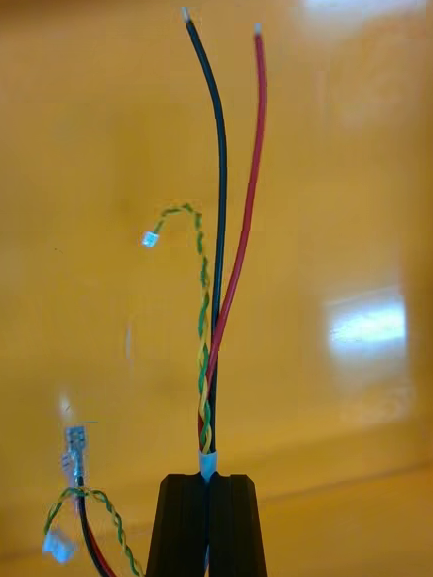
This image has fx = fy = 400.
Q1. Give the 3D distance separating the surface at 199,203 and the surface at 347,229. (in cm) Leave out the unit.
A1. 6.3

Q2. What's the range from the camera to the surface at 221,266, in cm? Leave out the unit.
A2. 16.5

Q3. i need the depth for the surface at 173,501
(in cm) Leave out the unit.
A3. 9.2

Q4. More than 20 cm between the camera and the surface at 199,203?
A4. no

